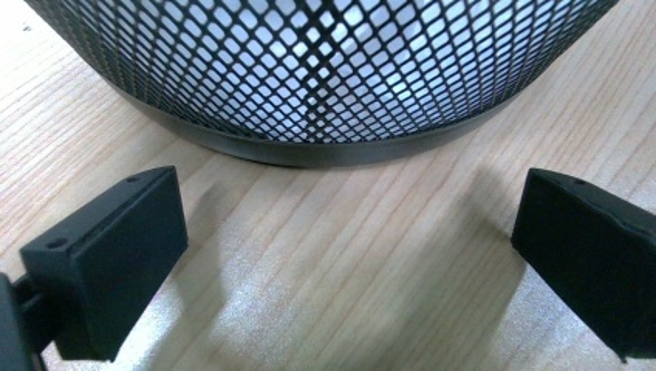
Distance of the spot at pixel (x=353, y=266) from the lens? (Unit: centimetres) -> 10.2
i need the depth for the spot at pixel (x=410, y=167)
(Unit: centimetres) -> 11.4
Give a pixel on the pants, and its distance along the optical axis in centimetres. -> can't see any pants
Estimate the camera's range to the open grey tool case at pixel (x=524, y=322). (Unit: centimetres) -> open grey tool case not found
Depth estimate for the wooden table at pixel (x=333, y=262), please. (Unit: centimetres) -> 10.3
